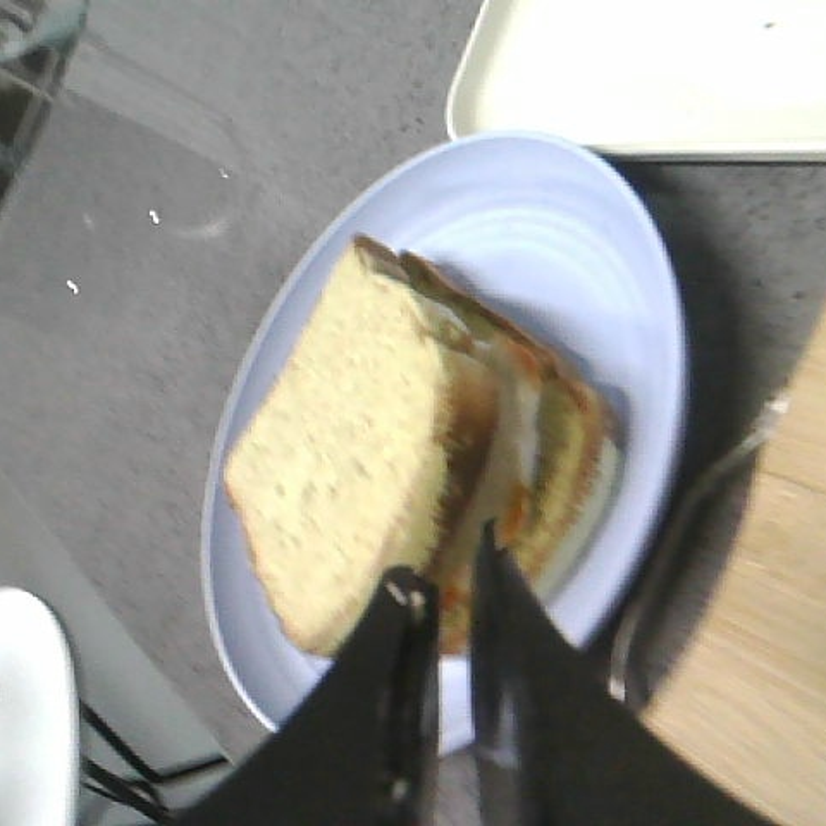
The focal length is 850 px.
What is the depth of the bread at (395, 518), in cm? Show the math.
Actual span ~ 11.6 cm
Edges: (320, 652), (509, 320)
Span in the image = sqrt((509 - 320)**2 + (652 - 320)**2) = 382 px
Distance = focal length * actual span / span in the image = 850 * 11.6 / 382 = 25.8 cm
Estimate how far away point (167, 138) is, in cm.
60.8
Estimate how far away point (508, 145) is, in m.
0.296
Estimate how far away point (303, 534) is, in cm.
26.3
